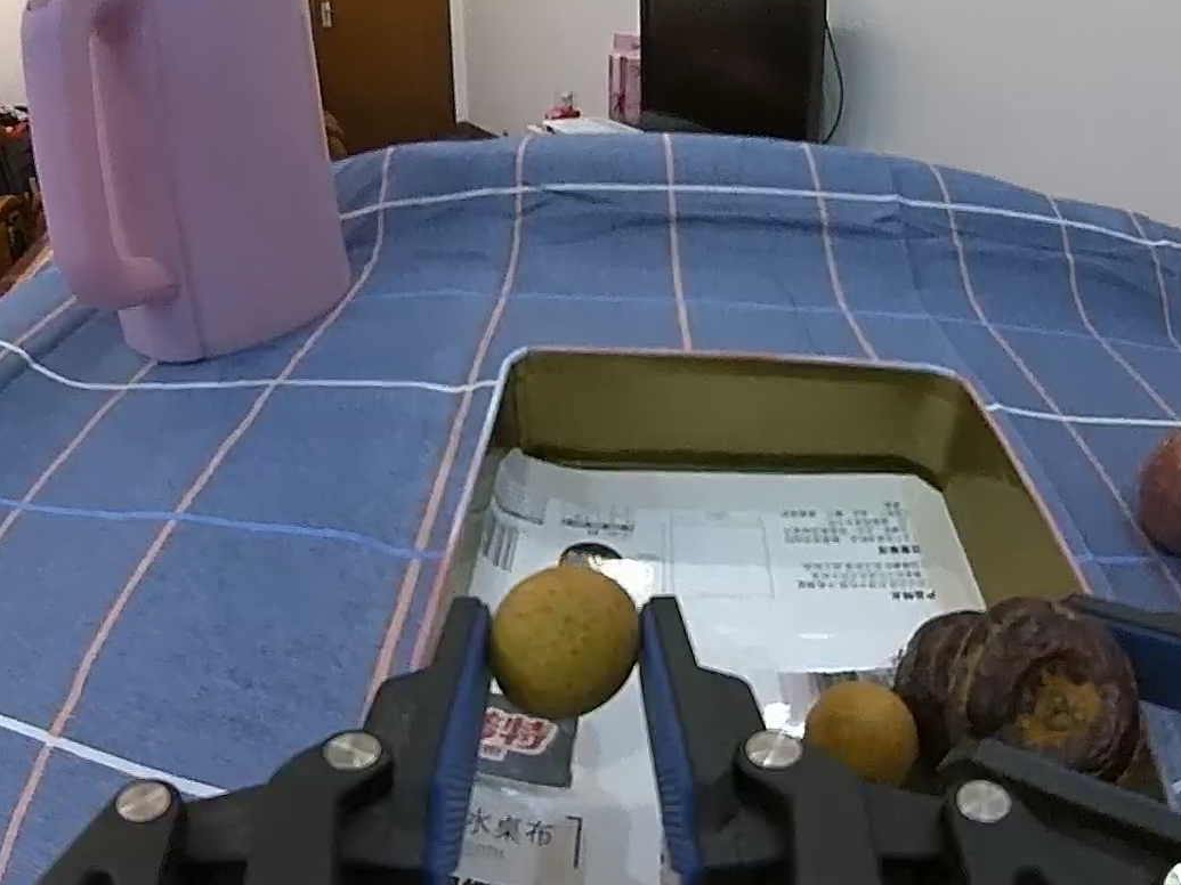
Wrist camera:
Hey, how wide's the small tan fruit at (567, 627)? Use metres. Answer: approx. 0.024 metres
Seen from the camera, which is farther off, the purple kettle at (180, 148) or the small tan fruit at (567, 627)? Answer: the purple kettle
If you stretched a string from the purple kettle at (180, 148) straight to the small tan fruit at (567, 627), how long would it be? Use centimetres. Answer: approx. 28.2 centimetres
